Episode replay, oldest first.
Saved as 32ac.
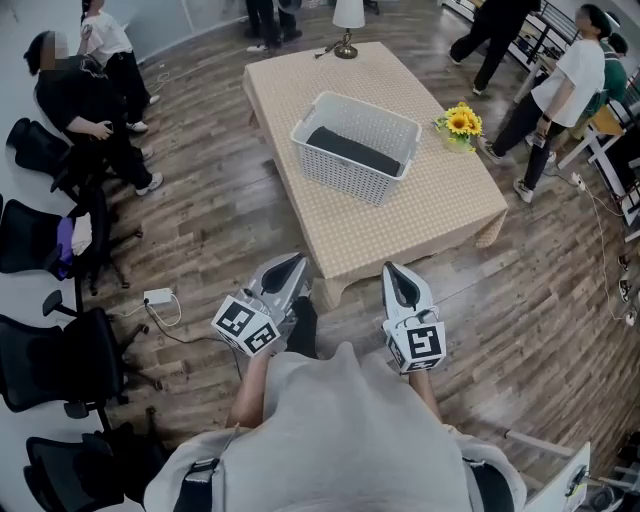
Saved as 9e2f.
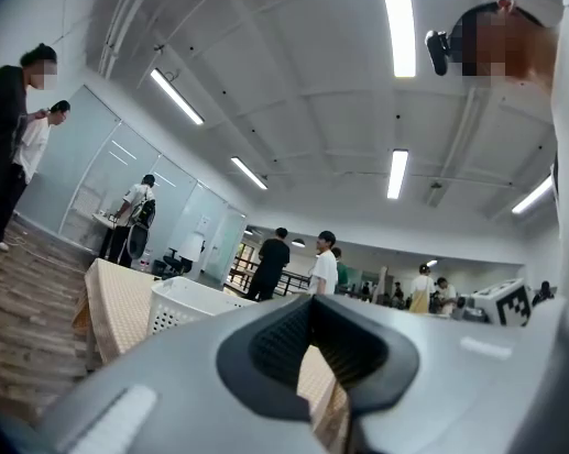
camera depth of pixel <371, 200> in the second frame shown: 3.73 m
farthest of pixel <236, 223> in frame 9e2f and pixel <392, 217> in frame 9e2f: Pixel <236, 223> in frame 9e2f
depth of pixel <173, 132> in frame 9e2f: 2.92 m
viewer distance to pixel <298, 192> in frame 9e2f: 4.78 m
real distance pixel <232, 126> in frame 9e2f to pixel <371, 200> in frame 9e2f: 3.61 m
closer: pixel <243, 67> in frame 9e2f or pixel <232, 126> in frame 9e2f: Pixel <243, 67> in frame 9e2f
